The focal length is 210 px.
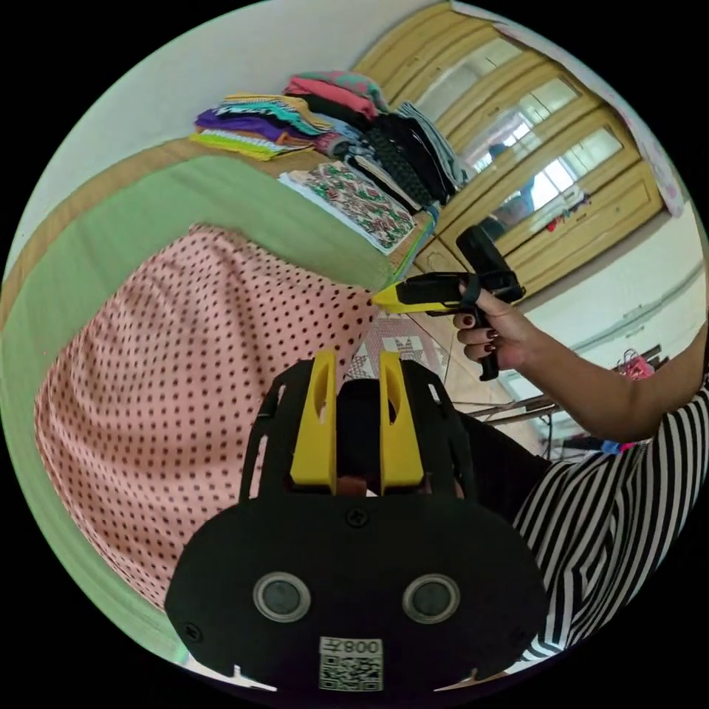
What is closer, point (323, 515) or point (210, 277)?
point (323, 515)

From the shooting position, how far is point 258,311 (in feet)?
0.94

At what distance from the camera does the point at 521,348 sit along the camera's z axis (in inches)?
7.94

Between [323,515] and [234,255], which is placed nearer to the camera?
[323,515]

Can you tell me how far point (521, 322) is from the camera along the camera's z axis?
19.3cm

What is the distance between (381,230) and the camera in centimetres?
52.1

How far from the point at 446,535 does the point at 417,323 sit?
149.6cm

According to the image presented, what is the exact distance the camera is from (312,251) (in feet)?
1.28

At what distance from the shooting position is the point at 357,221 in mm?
488

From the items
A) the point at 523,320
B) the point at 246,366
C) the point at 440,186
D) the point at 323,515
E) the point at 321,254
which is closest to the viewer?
the point at 323,515

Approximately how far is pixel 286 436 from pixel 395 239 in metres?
0.62

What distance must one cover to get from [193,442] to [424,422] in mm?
262

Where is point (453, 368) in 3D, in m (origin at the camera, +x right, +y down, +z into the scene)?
(0.759, 0.054, 1.559)

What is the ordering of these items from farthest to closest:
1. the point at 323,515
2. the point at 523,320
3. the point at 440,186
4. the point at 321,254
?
the point at 440,186 > the point at 321,254 > the point at 523,320 > the point at 323,515

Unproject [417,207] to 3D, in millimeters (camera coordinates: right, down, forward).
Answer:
(255, -666, 730)

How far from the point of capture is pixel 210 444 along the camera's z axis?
0.663 ft

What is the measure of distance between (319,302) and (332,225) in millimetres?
293

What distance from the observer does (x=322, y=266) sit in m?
0.39

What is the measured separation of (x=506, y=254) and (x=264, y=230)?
5.452ft

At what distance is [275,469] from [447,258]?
1672 mm

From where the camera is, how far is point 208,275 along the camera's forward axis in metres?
0.27

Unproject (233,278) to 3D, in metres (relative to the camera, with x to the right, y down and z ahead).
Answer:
(-0.200, -0.133, 0.282)

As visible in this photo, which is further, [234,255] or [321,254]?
[321,254]
